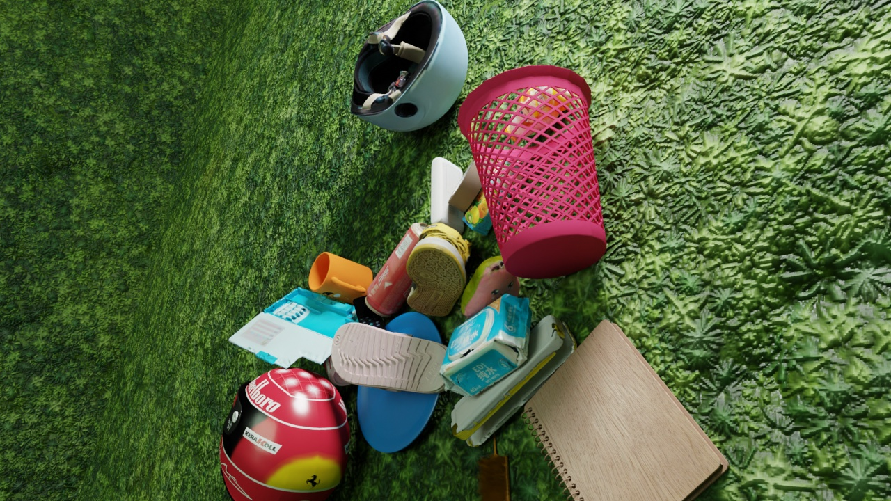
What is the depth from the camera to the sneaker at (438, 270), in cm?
93.7
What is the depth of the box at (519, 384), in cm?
83.2
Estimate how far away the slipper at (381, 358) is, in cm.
98.4
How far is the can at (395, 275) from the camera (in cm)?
109.0
